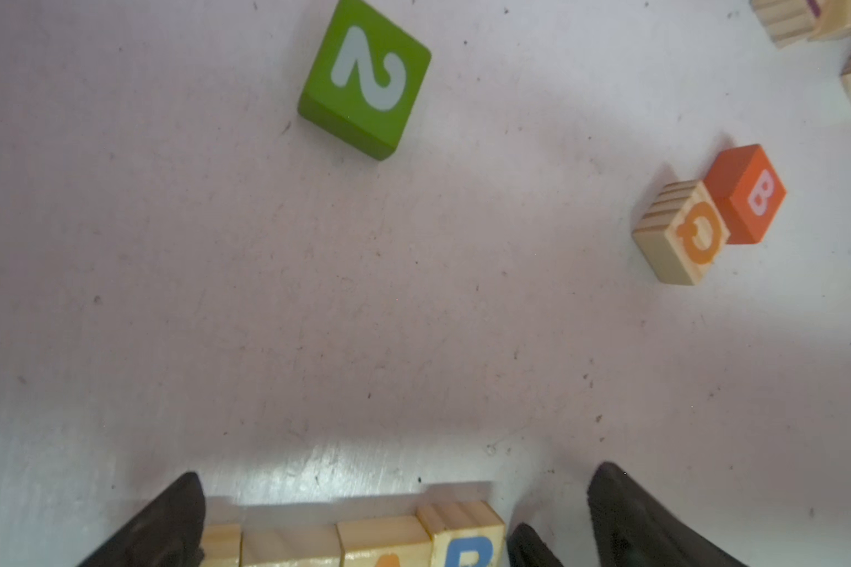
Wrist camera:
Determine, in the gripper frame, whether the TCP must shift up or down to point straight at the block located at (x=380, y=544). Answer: down
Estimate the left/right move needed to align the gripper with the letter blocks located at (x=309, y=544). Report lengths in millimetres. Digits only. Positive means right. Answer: -22
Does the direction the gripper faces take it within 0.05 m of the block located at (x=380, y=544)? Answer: yes
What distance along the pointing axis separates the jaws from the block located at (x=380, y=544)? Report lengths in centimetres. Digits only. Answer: 0.8
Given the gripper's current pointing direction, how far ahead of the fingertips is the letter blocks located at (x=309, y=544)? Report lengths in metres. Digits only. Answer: 0.006
